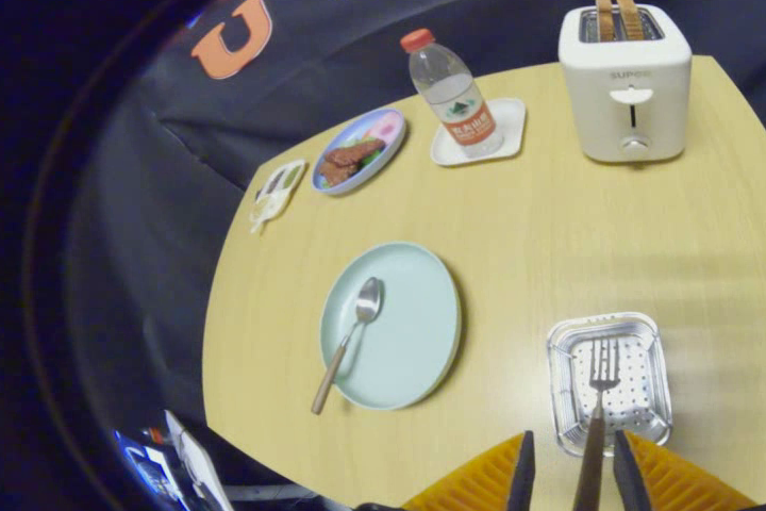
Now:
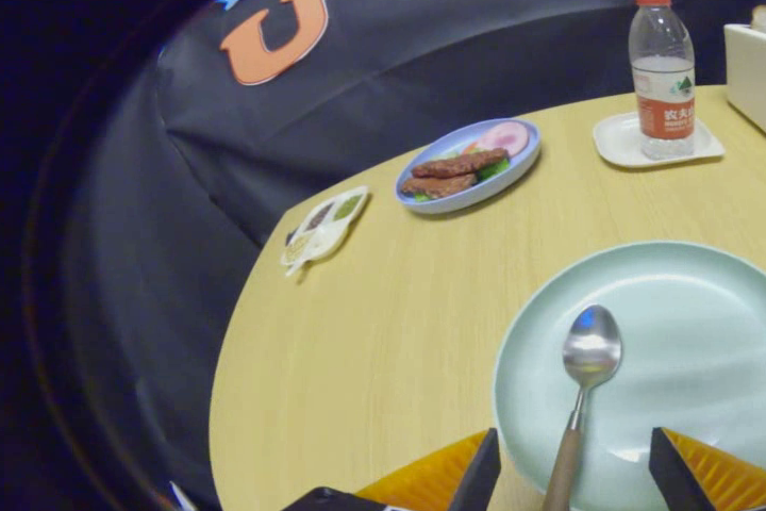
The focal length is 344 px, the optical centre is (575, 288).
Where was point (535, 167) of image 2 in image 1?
[393, 159]
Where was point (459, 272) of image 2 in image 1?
[333, 242]
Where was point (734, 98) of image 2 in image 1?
hidden
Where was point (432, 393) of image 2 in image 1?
[309, 317]
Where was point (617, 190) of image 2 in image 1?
[431, 184]
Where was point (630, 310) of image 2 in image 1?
[389, 283]
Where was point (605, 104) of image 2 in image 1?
[482, 84]
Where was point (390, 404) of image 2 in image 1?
[293, 321]
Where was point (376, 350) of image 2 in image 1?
[291, 289]
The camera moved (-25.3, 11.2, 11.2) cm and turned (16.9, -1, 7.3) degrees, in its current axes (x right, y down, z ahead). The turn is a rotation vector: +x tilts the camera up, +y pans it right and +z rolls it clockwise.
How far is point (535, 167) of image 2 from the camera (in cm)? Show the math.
Same point in image 1: (393, 159)
Lens distortion: too large to triangulate
Depth: about 40.5 cm
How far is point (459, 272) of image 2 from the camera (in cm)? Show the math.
Same point in image 1: (333, 242)
Lens distortion: too large to triangulate
Depth: about 31.9 cm
